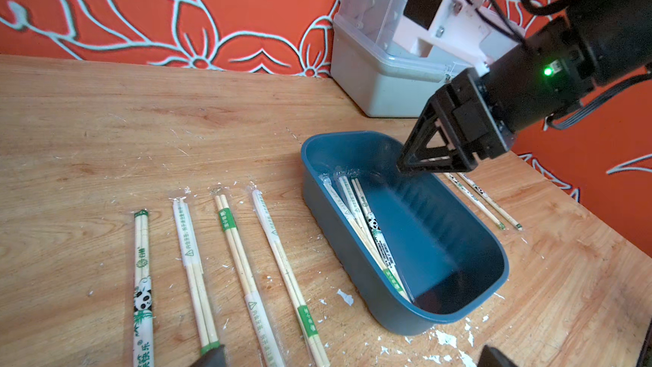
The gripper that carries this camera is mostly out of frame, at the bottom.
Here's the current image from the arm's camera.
The along-axis distance from the fingertips to the blue storage box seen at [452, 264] works out to 197 mm.
The lateral shift required before the jaws line up with the blue storage box is 131 mm right.
